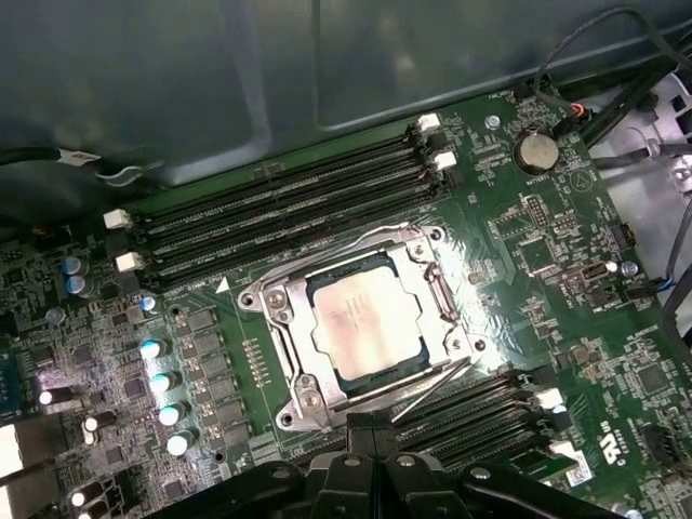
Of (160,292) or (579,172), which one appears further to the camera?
(579,172)

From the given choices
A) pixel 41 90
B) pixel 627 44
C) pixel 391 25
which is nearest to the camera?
pixel 41 90

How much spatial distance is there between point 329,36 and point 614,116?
0.181 meters

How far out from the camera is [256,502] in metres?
0.094

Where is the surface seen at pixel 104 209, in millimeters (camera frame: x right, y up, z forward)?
(-112, 26, 199)

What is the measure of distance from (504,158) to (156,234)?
0.572 feet

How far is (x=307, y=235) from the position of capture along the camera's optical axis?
200 mm

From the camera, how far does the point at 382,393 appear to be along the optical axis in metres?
0.189

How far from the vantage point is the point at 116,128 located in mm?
155

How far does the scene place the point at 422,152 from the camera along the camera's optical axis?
203mm

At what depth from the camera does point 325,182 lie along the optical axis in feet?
0.675

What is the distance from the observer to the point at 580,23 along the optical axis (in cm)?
19.4

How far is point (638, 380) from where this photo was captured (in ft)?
0.665

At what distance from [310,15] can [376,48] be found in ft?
0.116

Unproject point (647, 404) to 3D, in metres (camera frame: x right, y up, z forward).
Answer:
(0.143, -0.067, 0.201)

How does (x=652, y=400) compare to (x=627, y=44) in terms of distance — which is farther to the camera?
(x=627, y=44)

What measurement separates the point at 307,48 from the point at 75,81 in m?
0.074

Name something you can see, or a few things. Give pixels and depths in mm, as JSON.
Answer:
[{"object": "green motherboard", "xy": [519, 325], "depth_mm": 203}, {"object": "cpu cover", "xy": [283, 330], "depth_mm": 190}, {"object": "thin metal lever", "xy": [418, 400], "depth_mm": 191}]
